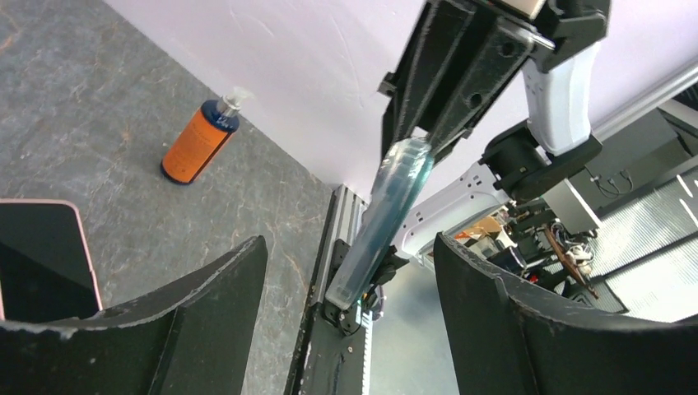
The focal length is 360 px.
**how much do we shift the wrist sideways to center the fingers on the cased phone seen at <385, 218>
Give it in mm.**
Approximately 13 millimeters right.

